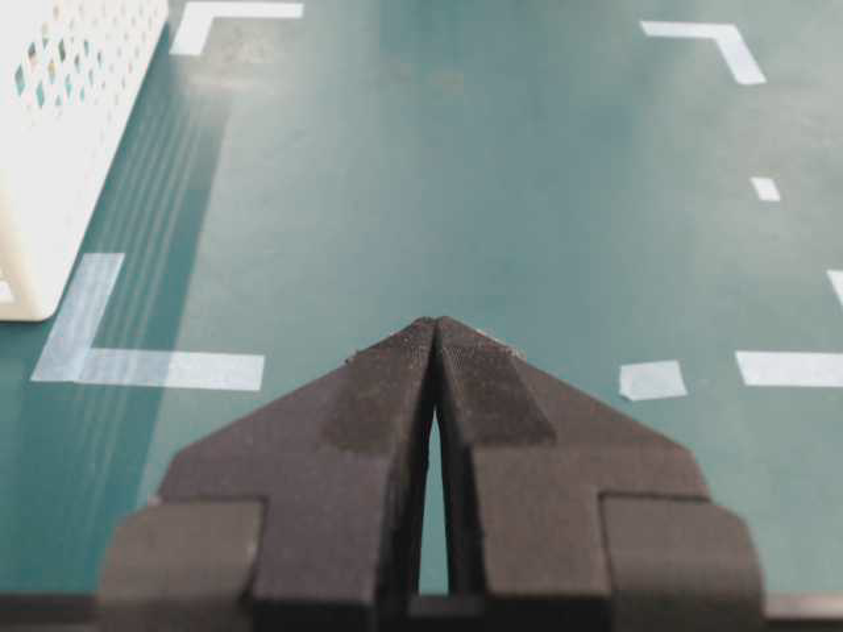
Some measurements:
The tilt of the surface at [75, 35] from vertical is 7°.
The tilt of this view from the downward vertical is 44°.
